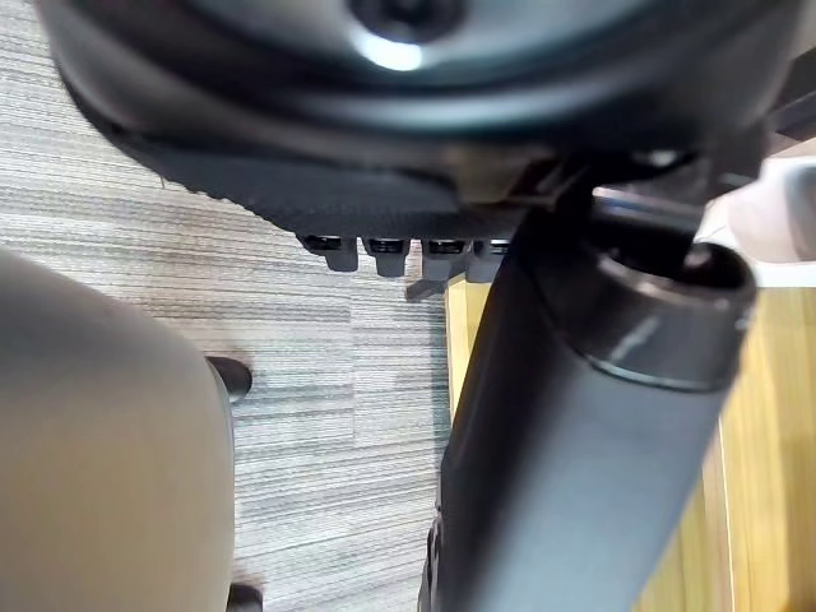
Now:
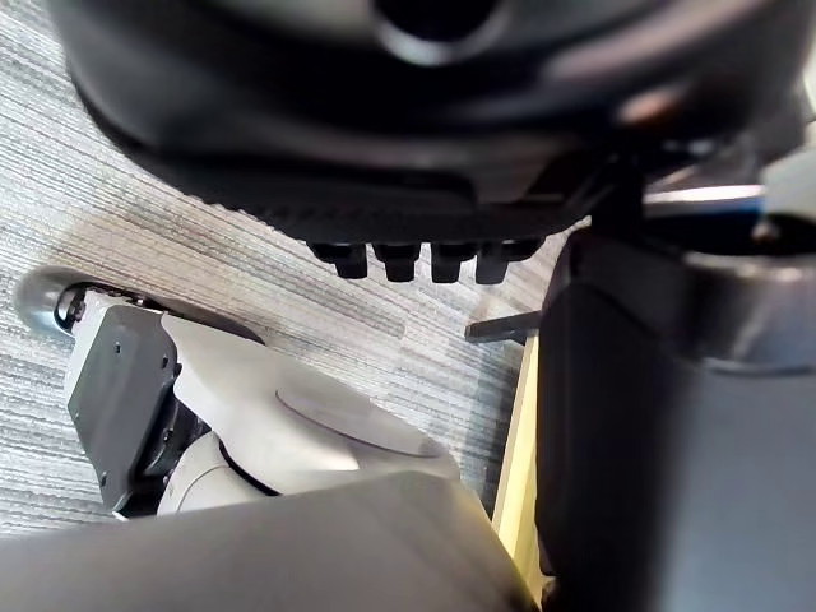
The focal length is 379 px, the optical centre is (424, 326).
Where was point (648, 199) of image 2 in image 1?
moved
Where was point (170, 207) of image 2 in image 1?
[136, 294]
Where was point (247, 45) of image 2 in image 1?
on the gripper
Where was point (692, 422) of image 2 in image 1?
on the gripper
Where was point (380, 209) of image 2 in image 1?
on the gripper
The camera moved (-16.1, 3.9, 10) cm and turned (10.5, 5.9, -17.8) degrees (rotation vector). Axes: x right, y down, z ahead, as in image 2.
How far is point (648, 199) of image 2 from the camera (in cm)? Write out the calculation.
Match in image 1: it moved, so can't triangulate
Depth: about 4.8 cm
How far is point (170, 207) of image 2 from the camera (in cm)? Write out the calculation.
Match in image 1: (136, 294)
Lens distortion: small
With the camera's turn undone = (136, 294) rotated by (-10.5, -5.9, 17.8) degrees = (92, 264)
Shift in x = 92 - 170 = -78 px
Pixels from centre = 92 - 424 = -332 px
Depth = (focal length * move right - pixels from centre * move ahead) / shift = (379 * (-16.1) - (-332) * 10) / (-78) = (-6101.9 - (-3320)) / (-78) = -2781.9 / (-78) = 35.7 cm
